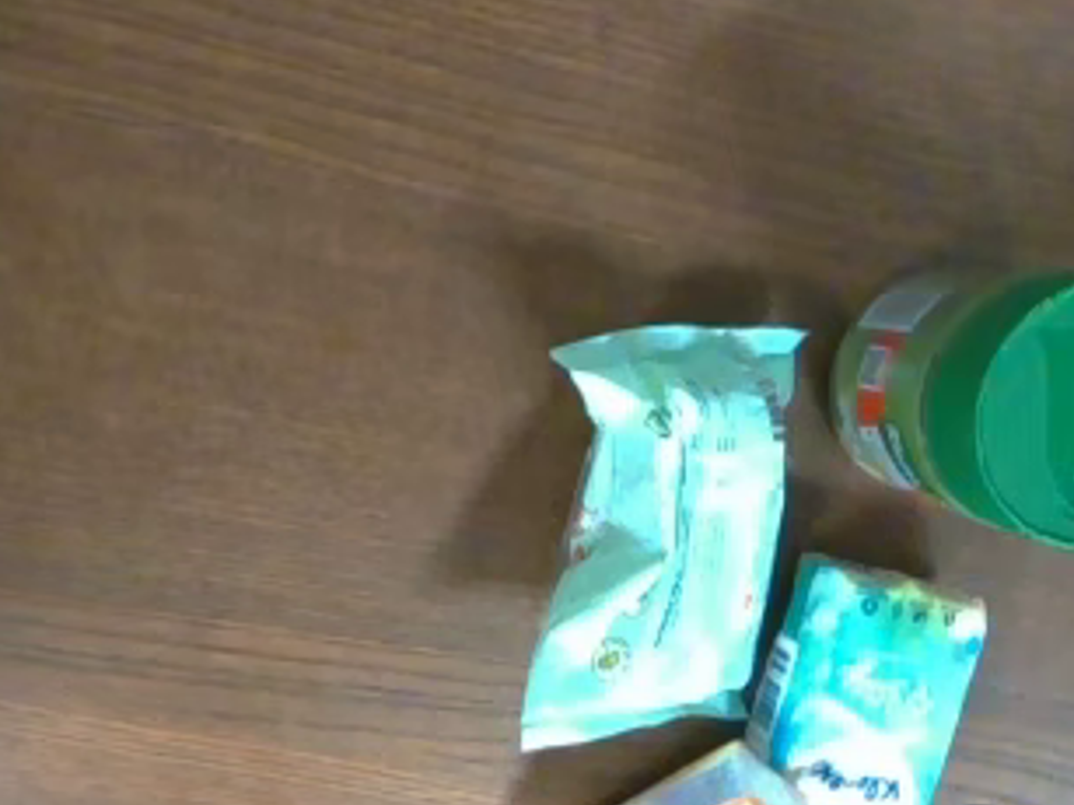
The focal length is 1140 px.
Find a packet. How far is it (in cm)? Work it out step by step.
Location: (641, 663)
Opposite edges: (644, 726), (678, 328)
Size in pixels = √((678 − 644)² + (726 − 328)²) = 399 px
Actual size ≈ 11.2 cm
Distance from the camera = focal length × actual size / size in pixels = 1140 × 11.2 / 399 = 32.0 cm
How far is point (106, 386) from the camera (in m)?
0.338
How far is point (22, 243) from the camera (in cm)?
33.0
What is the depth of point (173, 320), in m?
0.336
